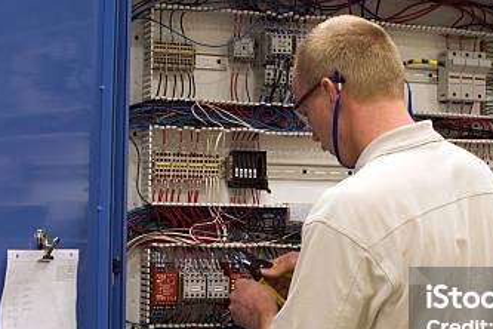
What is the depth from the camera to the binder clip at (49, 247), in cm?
202.7
